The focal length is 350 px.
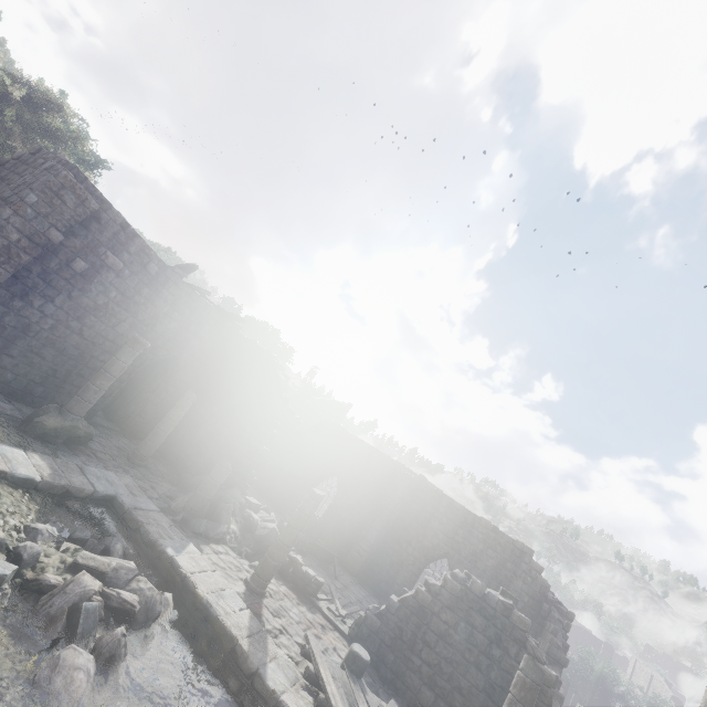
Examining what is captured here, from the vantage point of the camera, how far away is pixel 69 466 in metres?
9.23

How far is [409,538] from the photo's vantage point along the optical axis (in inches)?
834

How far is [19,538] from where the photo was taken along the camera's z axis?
21.3 feet

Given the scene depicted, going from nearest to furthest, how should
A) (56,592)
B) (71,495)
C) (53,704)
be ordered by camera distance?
1. (53,704)
2. (56,592)
3. (71,495)

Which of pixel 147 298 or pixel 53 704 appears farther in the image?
pixel 147 298

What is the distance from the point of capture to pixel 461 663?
10.7 metres

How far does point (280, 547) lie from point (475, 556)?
14051mm

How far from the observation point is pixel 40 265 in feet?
36.3

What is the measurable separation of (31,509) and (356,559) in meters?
17.3

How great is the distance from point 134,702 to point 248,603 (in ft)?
14.7

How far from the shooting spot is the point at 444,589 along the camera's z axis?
11695mm

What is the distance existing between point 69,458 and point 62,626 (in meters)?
6.50

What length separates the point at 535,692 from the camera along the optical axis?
8.02m

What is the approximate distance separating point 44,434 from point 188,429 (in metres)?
6.89

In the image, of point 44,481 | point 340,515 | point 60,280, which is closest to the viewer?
point 44,481

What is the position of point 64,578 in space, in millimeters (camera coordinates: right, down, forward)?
(-4925, 3833, 6027)

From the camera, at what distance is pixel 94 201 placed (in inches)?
439

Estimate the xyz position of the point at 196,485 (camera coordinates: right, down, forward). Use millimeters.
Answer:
(-6655, 5581, 14945)

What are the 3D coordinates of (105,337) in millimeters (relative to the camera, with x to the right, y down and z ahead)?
(-9564, -618, 13633)

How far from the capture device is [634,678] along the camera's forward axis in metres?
62.3

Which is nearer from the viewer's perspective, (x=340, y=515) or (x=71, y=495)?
(x=71, y=495)

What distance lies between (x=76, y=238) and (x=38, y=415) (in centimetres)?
573

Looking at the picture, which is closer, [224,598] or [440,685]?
[224,598]
